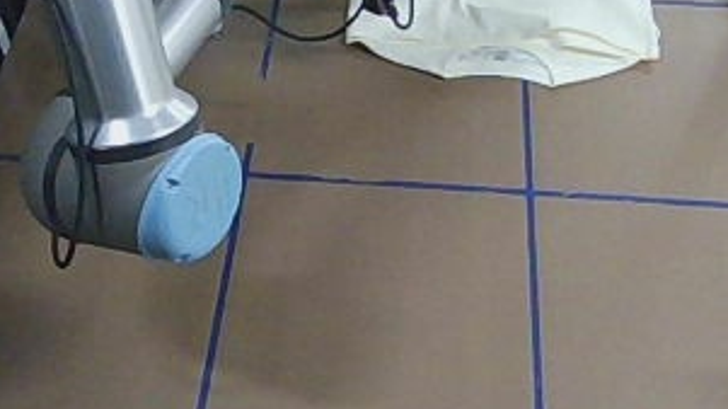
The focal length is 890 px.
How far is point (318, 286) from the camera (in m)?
1.148
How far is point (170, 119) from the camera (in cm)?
75.5
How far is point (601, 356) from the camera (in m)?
1.094
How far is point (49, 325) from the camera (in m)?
1.118
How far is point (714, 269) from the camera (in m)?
1.168
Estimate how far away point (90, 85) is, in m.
0.730
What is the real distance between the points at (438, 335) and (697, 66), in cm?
62.4
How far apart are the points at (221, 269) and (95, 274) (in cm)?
16.3
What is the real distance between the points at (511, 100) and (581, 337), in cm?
39.3
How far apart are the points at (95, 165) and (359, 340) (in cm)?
45.9
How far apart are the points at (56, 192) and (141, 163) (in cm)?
10.8
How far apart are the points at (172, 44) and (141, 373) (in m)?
0.398
